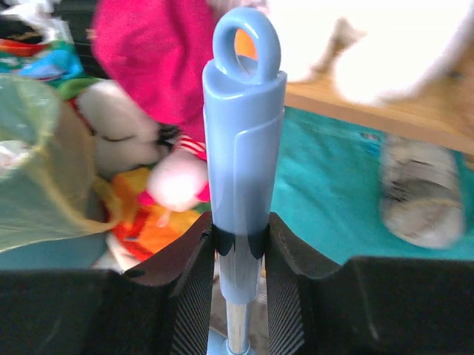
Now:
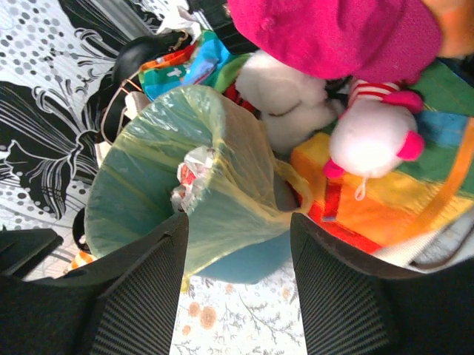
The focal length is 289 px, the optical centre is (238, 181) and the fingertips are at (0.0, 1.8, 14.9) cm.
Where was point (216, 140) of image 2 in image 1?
[43, 132]
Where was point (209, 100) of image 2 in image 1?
[47, 97]
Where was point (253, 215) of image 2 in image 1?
[59, 211]
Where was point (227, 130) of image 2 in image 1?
[58, 127]
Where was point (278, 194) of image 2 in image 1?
[90, 205]
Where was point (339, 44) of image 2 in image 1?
[172, 99]
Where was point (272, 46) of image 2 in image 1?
[121, 80]
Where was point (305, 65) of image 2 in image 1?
[144, 105]
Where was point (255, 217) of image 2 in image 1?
[60, 213]
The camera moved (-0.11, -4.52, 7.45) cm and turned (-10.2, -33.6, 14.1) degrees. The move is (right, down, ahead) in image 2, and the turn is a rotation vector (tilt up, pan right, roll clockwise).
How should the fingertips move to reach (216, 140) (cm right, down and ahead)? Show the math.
Match in image 1: (43, 132)
Lens distortion: small
With the camera's turn undone = (43, 132) rotated by (10.2, 33.6, -14.1) degrees = (222, 113)
Parallax in y = 113 − 140 = -27 px
Pixels from centre = 113 − 181 = -68 px
Depth = (focal length × move down − pixels from centre × move ahead) ÷ parallax = (289 × (-4.52) − (-68) × 7.45) ÷ (-27) = (-1306.28 − (-506.6)) ÷ (-27) = -799.68 ÷ (-27) = 29.6 cm
Right of the camera = (x − centre x) × depth ÷ focal length = (216 − 238) × 29.6 ÷ 289 = -2.3 cm
Down from the camera = (y − centre y) × depth ÷ focal length = (140 − 181) × 29.6 ÷ 289 = -4.2 cm
From the fingertips = (right, down, depth) − fingertips = (-2.3, -4.2, 29.6) − (0.0, 1.8, 14.9) = (-2.3, -6.0, 14.7) cm
Between the fingers? no
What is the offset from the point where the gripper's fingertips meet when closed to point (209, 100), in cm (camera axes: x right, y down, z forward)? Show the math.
Match in image 1: (47, 97)
Lens distortion: small
With the camera's turn undone = (47, 97) rotated by (10.2, 33.6, -14.1) degrees = (216, 83)
Parallax in y = 83 − 100 = -17 px
Pixels from centre = 83 − 181 = -98 px
Depth = (focal length × move down − pixels from centre × move ahead) ÷ parallax = (289 × (-4.52) − (-98) × 7.45) ÷ (-17) = (-1306.28 − (-730.1)) ÷ (-17) = -576.18 ÷ (-17) = 33.9 cm
Right of the camera = (x − centre x) × depth ÷ focal length = (209 − 238) × 33.9 ÷ 289 = -3.4 cm
Down from the camera = (y − centre y) × depth ÷ focal length = (100 − 181) × 33.9 ÷ 289 = -9.5 cm
From the fingertips = (right, down, depth) − fingertips = (-3.4, -9.5, 33.9) − (0.0, 1.8, 14.9) = (-3.4, -11.3, 19.0) cm
Between the fingers? no
